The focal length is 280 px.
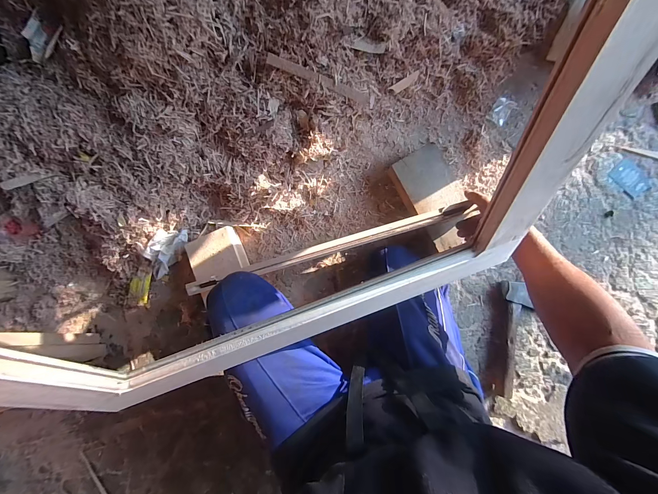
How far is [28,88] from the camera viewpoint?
0.610 m

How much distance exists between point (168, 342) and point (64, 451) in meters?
0.397

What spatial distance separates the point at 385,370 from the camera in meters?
0.484

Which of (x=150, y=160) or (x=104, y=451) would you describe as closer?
(x=150, y=160)

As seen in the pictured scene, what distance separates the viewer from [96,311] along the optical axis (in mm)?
780

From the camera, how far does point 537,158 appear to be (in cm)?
25.3

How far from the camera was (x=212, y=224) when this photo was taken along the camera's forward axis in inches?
28.86

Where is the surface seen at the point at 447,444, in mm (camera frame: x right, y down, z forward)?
(123, 206, 294)

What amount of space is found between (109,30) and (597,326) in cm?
91.9

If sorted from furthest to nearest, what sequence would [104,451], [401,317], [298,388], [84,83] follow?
[104,451] → [84,83] → [401,317] → [298,388]

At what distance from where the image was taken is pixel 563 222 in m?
0.685

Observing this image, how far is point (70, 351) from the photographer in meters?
0.696

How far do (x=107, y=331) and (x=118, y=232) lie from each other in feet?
0.962

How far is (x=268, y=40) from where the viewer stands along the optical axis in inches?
23.18

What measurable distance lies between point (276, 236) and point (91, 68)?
52.2 centimetres

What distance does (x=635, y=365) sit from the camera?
26.1 cm

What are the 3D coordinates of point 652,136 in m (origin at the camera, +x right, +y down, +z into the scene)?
(0.772, -0.264, 0.675)

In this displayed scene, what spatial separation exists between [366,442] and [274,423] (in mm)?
147

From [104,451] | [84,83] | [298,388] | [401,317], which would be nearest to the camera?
[298,388]

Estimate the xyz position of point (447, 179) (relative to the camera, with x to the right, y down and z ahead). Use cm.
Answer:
(27.7, -15.9, 66.3)

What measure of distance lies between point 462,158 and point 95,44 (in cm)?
83.1

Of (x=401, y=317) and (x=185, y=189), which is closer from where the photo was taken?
(x=401, y=317)
